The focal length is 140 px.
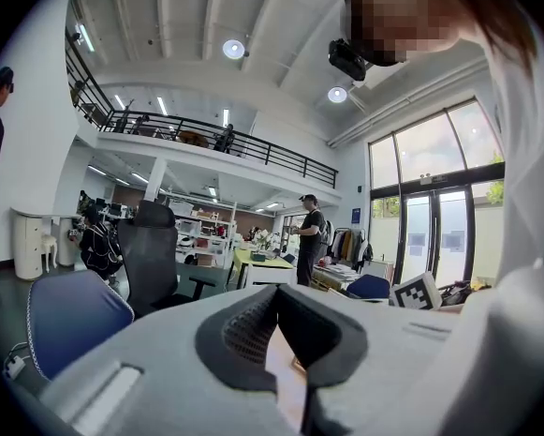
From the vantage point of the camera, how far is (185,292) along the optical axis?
1997mm

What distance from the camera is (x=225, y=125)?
5453 millimetres

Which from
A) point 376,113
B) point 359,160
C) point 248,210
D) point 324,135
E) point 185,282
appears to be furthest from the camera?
point 248,210

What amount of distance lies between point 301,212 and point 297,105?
4556mm

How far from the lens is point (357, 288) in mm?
1122

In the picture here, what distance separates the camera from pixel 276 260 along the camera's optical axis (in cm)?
188.2

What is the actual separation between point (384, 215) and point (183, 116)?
8786mm

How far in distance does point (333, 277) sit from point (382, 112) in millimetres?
4689

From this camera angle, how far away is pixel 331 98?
2.996 meters

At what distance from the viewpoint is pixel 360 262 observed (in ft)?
9.918

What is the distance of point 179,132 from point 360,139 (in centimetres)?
568.3

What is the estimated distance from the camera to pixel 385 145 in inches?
132.38

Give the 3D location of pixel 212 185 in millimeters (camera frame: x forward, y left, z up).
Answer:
(5195, 2342, 1274)

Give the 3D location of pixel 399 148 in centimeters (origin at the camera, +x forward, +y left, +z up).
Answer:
(290.9, -363.3, 199.0)

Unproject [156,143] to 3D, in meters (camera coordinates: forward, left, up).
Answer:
(2.597, 2.769, 1.754)

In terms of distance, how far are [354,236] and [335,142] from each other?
353.7 cm

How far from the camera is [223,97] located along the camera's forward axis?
3.637 meters

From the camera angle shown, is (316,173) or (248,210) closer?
(316,173)

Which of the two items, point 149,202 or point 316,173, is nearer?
point 149,202

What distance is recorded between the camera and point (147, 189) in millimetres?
2626

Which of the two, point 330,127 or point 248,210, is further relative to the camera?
point 248,210

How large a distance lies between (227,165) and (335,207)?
366.3cm

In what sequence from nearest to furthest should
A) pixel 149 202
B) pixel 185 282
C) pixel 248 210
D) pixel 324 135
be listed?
pixel 149 202, pixel 185 282, pixel 324 135, pixel 248 210
